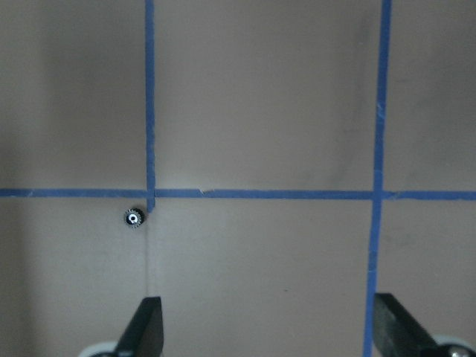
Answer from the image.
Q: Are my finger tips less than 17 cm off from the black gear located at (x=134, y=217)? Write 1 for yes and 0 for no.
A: 0
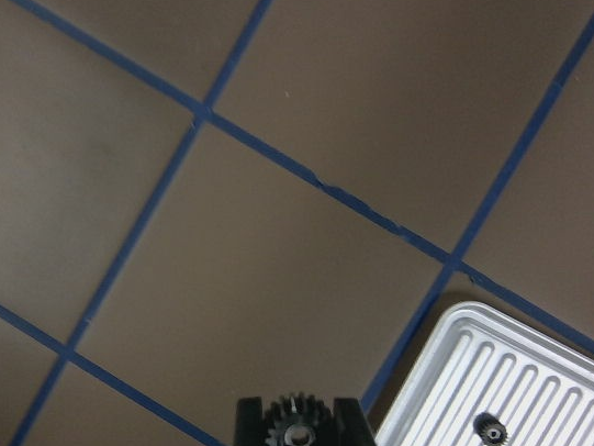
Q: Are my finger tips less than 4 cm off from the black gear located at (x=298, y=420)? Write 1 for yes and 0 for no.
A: 1
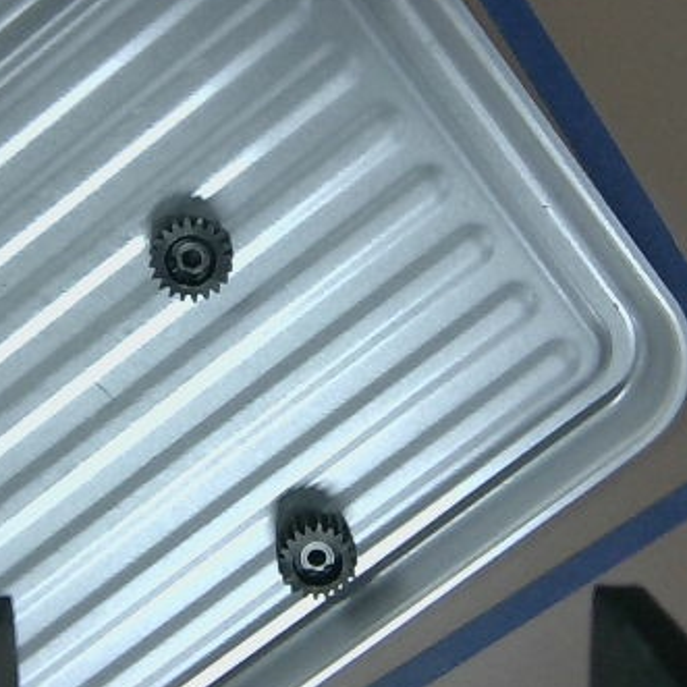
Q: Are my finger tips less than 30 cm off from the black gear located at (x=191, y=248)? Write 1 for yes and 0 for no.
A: 1
